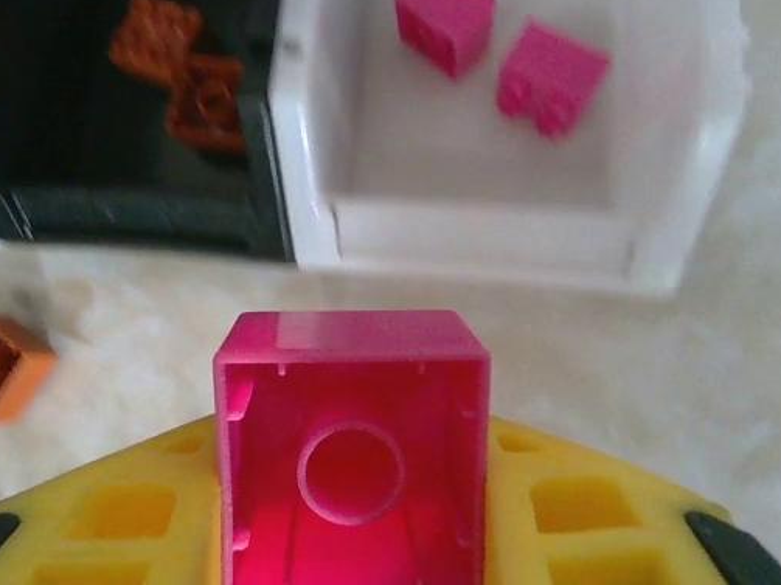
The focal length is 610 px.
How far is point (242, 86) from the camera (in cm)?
17.5
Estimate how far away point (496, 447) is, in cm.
7.8
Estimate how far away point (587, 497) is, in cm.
6.6
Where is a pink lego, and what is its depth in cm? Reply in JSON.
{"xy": [351, 413], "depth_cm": 7.1}
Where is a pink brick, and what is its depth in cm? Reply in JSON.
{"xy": [551, 76], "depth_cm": 20.4}
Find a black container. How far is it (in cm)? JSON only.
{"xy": [64, 154], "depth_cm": 25.5}
